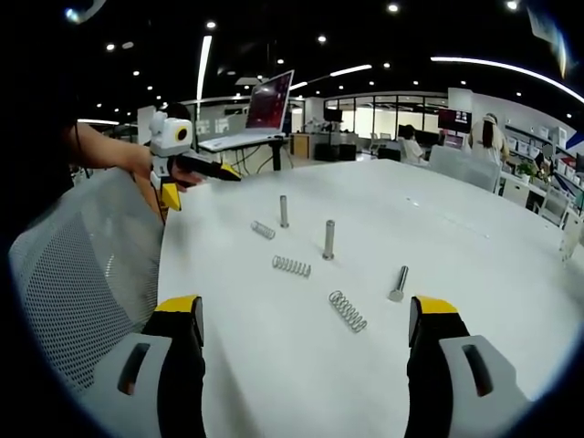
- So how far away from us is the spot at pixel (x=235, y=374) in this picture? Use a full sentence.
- From where the picture was taken, the spot at pixel (x=235, y=374) is about 11.4 centimeters away.
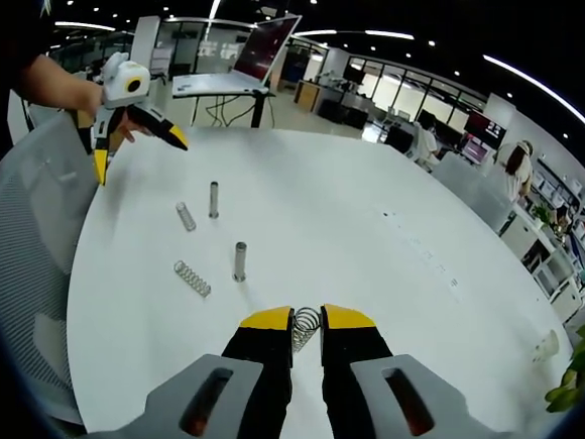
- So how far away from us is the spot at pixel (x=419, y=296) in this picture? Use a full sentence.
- From where the picture was taken, the spot at pixel (x=419, y=296) is about 28.1 centimeters away.
